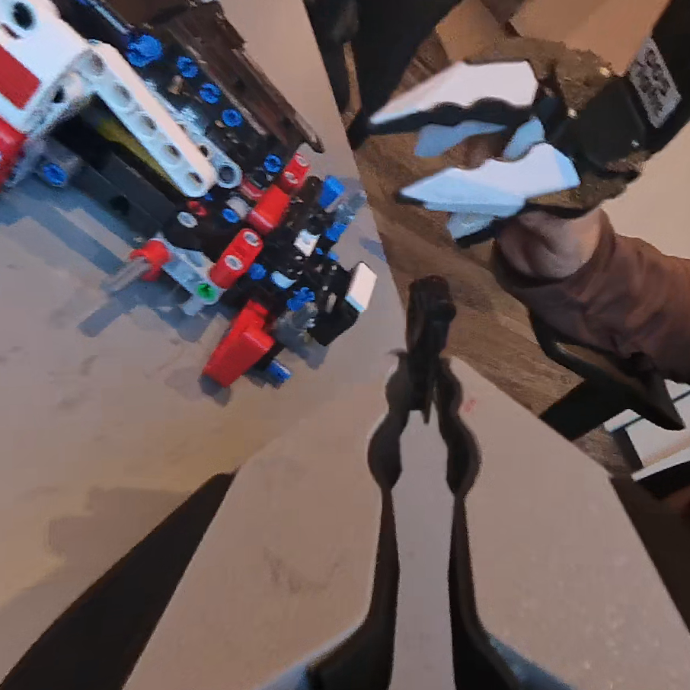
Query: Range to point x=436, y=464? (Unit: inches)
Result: 9.5 inches
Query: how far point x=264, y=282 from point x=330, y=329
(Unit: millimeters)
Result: 27 millimeters
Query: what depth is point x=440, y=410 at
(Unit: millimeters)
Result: 120 millimeters
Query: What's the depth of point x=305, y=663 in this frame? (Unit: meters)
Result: 0.065 meters
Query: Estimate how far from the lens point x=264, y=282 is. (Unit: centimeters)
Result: 20.9 centimeters
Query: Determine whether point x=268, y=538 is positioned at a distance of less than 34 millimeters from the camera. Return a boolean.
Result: false
